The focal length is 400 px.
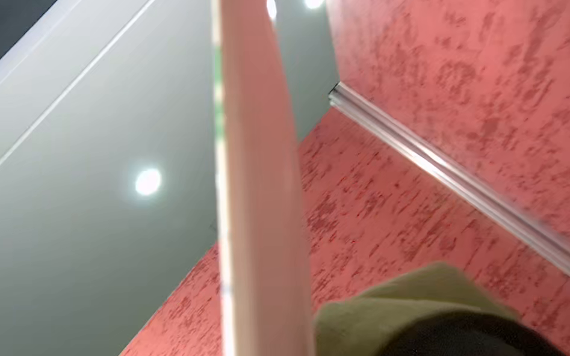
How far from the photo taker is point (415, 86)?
0.634 meters

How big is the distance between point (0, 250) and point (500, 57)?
2.034m

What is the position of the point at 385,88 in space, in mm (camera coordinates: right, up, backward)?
(177, 145, -716)

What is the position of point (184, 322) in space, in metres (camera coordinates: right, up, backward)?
(-0.192, -0.258, -0.770)

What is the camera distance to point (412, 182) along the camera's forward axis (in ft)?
2.519

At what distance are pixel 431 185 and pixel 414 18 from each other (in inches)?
13.18

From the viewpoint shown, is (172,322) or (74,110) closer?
(172,322)

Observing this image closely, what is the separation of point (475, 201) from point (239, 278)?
0.750m

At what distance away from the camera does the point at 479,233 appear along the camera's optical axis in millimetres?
707

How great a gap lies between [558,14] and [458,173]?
1.278 ft

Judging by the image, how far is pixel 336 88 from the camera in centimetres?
84.9

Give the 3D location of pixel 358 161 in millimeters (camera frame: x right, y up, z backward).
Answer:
(147, 30, -807)

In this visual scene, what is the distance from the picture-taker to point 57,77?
1596 mm

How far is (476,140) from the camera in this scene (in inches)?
24.52

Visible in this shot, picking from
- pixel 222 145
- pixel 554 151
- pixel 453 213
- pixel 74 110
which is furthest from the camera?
pixel 74 110

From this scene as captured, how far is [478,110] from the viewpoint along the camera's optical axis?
0.558m

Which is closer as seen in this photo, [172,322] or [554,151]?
[554,151]

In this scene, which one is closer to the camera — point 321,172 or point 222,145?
point 222,145

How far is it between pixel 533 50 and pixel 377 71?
11.76 inches

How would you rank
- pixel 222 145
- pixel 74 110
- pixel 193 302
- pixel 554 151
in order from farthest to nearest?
pixel 74 110
pixel 193 302
pixel 554 151
pixel 222 145

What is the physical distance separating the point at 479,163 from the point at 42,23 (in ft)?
5.043

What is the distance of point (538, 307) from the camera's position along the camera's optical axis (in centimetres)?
64.6

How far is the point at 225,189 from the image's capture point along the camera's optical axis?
5.9 centimetres
